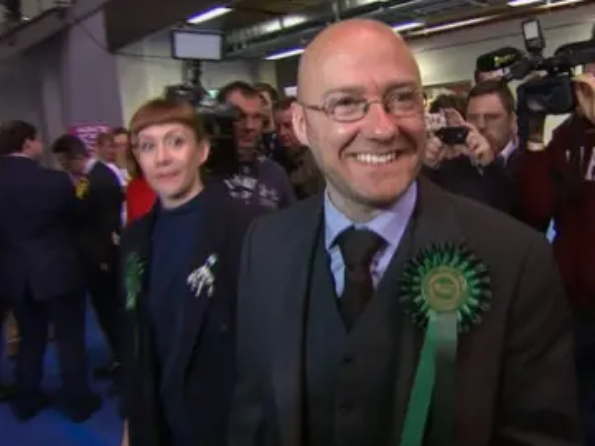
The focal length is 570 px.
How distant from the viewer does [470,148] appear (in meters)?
1.86

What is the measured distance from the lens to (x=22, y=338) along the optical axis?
11.4ft

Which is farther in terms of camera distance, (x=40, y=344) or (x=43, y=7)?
(x=43, y=7)

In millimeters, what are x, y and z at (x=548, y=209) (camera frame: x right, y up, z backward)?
(811, 42, -1759)

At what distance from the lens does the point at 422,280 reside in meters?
0.80

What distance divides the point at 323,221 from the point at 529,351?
40 centimetres

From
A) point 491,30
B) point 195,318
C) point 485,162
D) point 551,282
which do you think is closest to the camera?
point 551,282

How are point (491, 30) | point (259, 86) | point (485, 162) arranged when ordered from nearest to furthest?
point (485, 162)
point (259, 86)
point (491, 30)

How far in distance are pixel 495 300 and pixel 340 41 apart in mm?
467

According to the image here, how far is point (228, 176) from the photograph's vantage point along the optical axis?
7.08 ft

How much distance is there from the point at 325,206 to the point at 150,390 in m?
0.87

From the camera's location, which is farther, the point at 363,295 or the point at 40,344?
the point at 40,344

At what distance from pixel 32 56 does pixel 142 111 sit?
36.0ft

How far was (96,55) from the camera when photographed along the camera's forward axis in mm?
9216

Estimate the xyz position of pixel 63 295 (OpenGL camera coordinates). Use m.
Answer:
(-1.29, -0.40, -3.33)

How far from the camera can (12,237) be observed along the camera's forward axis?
3227 mm

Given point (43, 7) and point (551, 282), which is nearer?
point (551, 282)

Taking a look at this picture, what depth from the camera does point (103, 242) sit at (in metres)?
3.50

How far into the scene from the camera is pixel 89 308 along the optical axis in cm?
588

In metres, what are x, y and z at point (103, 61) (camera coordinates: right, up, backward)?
(-3.01, 2.54, -9.16)

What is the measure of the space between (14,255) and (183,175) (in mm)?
1983

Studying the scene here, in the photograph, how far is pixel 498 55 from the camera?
1807 mm

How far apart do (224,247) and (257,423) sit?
659 mm
